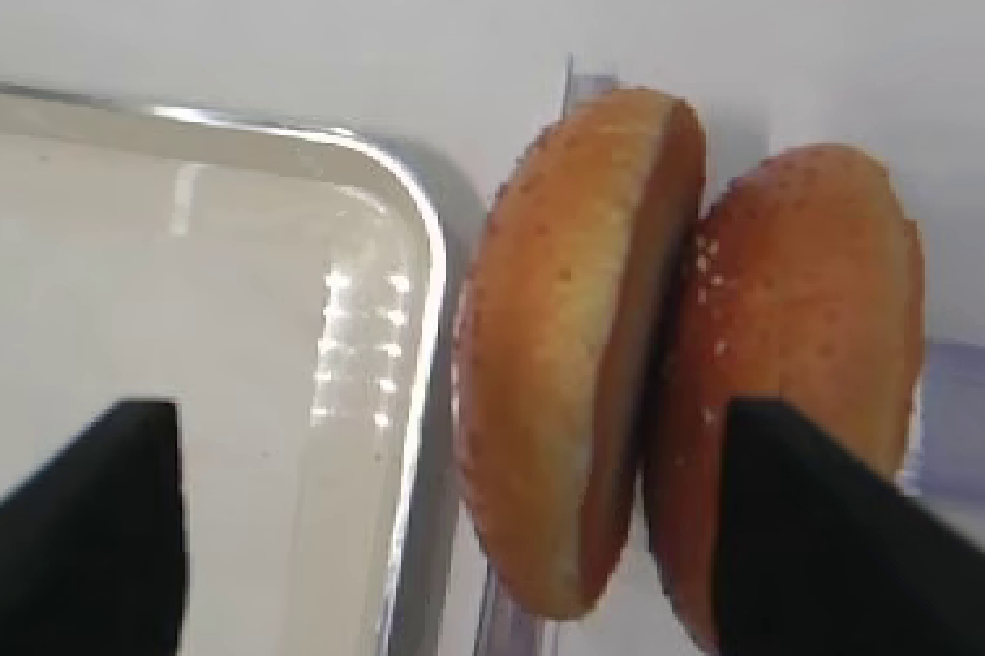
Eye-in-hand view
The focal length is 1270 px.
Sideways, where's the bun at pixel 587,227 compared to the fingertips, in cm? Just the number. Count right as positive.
2.1
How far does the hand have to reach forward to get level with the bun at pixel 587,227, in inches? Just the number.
2.7
